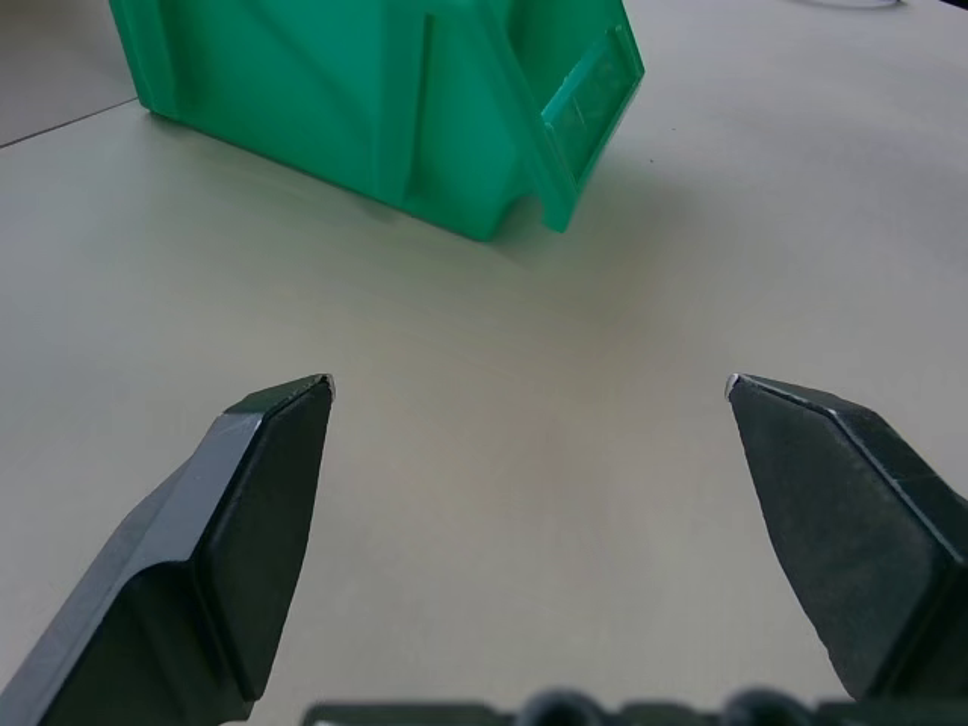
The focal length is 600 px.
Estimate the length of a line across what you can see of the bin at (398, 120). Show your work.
Actual span: about 16.6 cm
Endpoints: (170, 120), (620, 120)
Apparent span = 620 - 170 = 450 px
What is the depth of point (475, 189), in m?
0.188
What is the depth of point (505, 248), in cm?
20.7
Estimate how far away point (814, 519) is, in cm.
7.9
